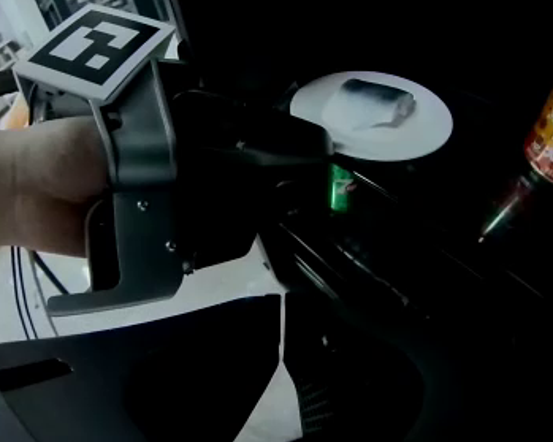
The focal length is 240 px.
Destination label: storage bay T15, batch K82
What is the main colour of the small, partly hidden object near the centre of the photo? It is green.
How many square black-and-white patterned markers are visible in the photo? There is one such marker.
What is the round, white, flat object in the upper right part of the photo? It is a plate.
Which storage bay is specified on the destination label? Storage bay T15
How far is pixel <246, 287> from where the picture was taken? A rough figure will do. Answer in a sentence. The distance from the camera to pixel <246, 287> comes out to 62 cm.
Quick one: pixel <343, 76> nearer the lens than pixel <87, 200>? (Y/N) N
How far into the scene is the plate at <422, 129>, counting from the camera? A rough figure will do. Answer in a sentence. The z-distance from the camera to the plate at <422, 129> is 17 cm.
